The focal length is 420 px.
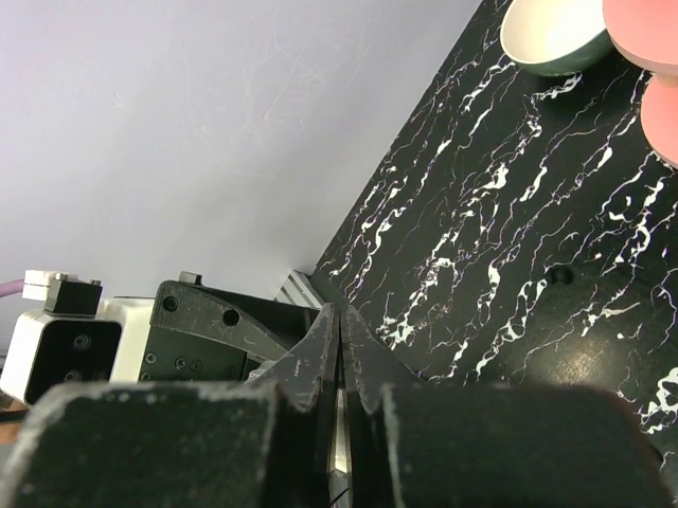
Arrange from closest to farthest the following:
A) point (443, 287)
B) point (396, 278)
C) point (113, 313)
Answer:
point (113, 313) → point (443, 287) → point (396, 278)

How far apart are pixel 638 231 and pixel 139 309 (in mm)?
480

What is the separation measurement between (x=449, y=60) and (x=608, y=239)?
427 millimetres

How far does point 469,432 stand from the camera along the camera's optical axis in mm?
32

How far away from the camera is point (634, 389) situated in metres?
0.400

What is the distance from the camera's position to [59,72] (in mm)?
512

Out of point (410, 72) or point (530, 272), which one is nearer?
point (530, 272)

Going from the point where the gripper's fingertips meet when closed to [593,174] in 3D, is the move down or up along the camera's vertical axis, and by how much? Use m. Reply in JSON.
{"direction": "up", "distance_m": 0.120}

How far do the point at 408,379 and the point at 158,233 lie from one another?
67.6 centimetres

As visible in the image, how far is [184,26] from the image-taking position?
0.552m

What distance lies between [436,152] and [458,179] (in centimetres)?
7.2

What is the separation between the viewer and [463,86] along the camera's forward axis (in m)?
0.674

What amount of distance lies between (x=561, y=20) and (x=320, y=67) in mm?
349

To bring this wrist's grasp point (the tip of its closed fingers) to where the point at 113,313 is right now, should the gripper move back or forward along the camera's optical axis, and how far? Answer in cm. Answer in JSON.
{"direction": "forward", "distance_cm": 7.2}

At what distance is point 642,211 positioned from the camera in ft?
1.445

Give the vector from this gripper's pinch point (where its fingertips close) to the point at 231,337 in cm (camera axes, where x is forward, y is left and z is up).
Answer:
(4.5, 5.1, -1.8)

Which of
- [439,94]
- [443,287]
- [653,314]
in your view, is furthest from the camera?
[439,94]

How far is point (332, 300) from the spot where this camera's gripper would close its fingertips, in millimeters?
599

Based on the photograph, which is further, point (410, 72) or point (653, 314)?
point (410, 72)

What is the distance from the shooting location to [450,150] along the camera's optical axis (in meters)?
0.654

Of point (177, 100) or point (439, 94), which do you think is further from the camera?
point (439, 94)

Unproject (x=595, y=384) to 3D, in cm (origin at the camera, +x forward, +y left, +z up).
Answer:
(42.3, -26.0, -13.0)

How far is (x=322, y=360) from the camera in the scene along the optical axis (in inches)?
3.73

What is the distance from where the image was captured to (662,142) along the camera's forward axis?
1.387ft

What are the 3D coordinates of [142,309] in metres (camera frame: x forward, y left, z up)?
(0.222, 0.108, -0.028)

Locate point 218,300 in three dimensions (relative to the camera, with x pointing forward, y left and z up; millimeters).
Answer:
(203, 61, -20)

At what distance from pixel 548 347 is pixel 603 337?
2.25 inches
